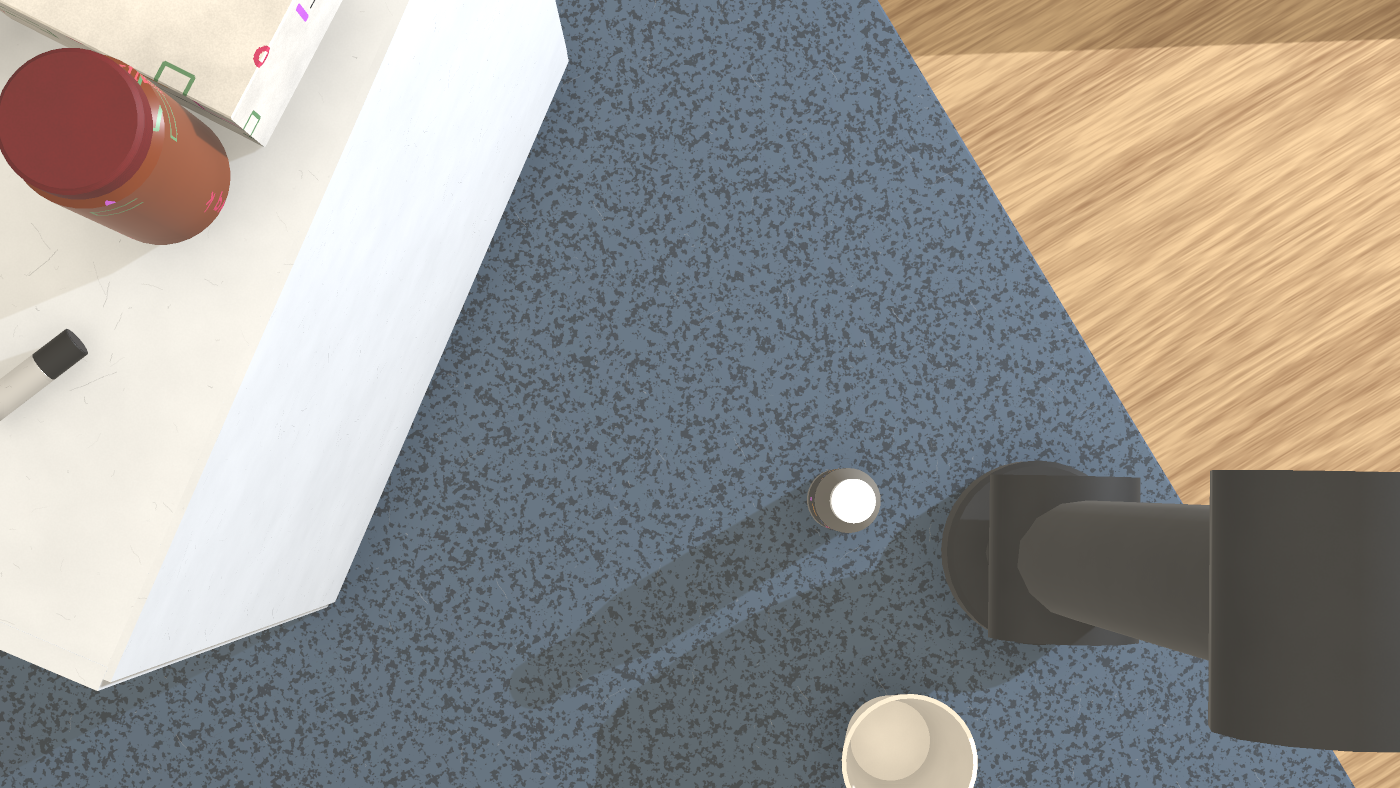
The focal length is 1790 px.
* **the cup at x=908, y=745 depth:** 131 centimetres.
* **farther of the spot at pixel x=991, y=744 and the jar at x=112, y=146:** The spot at pixel x=991, y=744.
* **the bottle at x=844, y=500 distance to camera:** 121 centimetres.
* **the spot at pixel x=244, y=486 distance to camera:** 88 centimetres.
